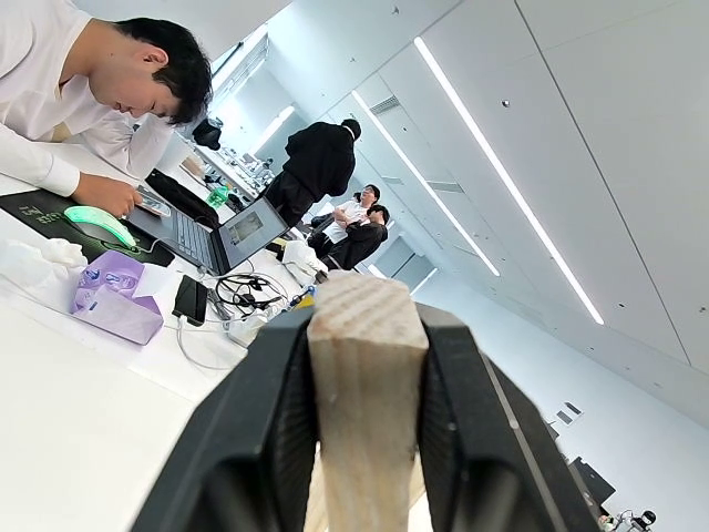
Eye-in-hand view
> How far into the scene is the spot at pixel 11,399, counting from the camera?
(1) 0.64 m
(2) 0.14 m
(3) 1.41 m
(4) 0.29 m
(4) 0.29 m
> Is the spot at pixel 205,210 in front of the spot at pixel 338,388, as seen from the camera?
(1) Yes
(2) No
(2) No
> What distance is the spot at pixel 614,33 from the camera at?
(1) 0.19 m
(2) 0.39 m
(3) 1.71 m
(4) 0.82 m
(3) 1.71 m
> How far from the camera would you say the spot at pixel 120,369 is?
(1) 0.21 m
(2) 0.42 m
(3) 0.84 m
(2) 0.42 m
